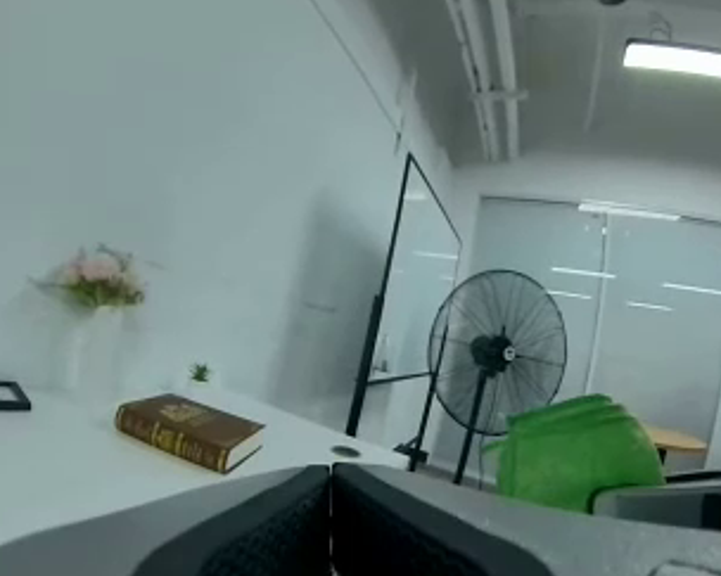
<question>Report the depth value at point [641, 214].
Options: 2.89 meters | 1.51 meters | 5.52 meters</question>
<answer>2.89 meters</answer>
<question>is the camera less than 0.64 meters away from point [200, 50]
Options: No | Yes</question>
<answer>No</answer>
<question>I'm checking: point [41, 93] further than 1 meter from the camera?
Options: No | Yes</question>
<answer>No</answer>
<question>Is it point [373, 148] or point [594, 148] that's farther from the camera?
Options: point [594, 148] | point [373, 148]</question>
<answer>point [594, 148]</answer>
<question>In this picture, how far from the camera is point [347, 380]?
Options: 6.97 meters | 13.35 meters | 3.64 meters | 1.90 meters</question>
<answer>1.90 meters</answer>
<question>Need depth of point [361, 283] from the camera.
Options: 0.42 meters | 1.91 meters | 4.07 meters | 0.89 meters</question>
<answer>1.91 meters</answer>
